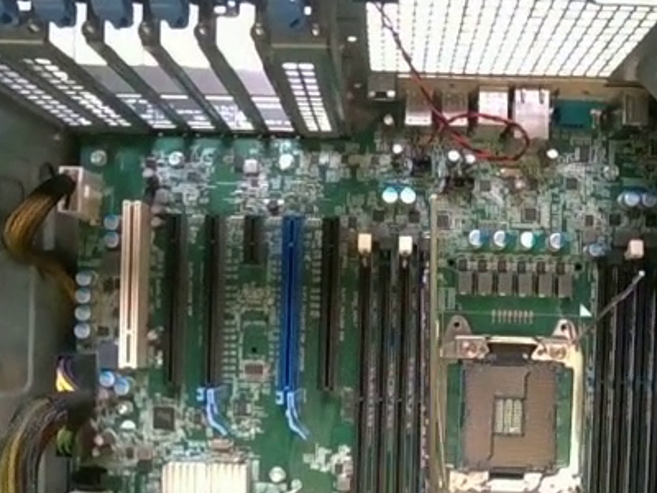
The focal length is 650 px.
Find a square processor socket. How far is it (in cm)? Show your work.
Location: (509, 398)
Edge pixels: (509, 365), (509, 474)
Apparent size = 474 - 365 = 109 px
Real size ≈ 5.7 cm
Depth = focal length × real size / apparent size = 650 × 5.7 / 109 = 34.0 cm
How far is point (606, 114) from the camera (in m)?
0.33
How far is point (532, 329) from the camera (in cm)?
34.0
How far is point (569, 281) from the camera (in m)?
0.33
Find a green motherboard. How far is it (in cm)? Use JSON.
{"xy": [337, 332], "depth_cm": 33.9}
